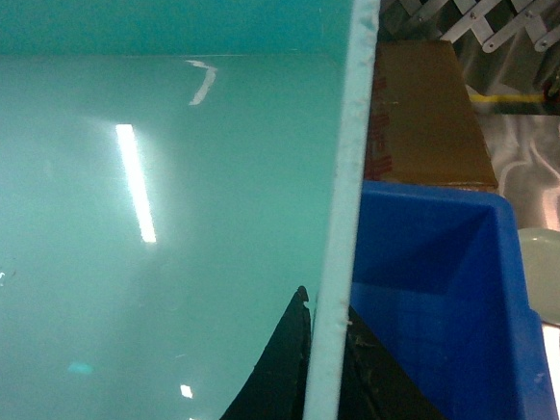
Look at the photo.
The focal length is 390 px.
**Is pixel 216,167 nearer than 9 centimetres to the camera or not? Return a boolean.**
false

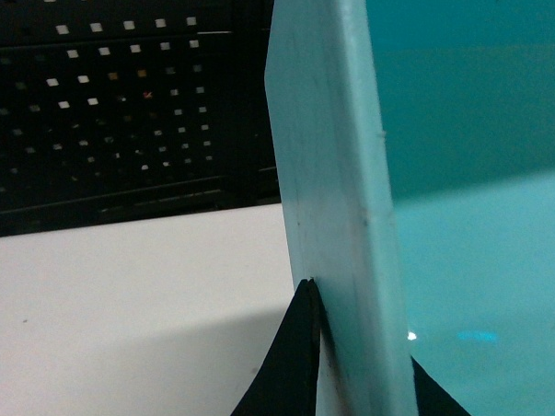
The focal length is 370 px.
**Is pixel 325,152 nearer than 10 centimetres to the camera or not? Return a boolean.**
true

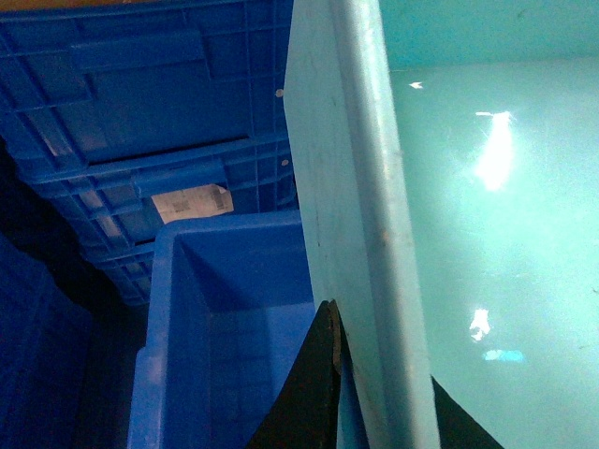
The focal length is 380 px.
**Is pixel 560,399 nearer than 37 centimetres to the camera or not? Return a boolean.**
true

